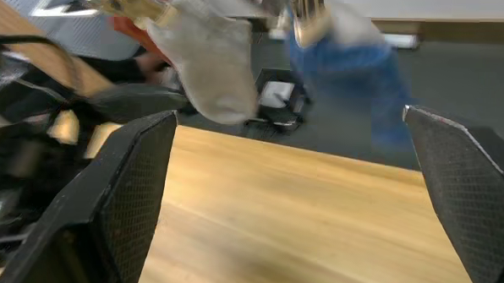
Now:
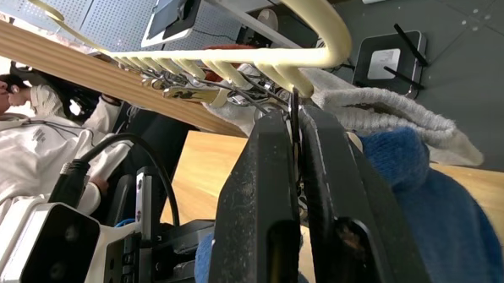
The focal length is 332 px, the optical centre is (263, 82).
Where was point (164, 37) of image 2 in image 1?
[63, 11]
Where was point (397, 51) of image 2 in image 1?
[289, 84]
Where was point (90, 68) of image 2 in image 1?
out of view
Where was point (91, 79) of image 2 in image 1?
out of view
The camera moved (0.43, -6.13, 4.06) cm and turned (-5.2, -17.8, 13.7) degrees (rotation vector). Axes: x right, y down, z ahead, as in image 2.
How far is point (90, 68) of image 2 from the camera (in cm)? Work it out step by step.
Match in image 1: out of view, so can't triangulate
Depth ~ 51.9 cm
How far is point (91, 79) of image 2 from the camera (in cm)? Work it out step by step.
Match in image 1: out of view, so can't triangulate
Depth ~ 52.4 cm
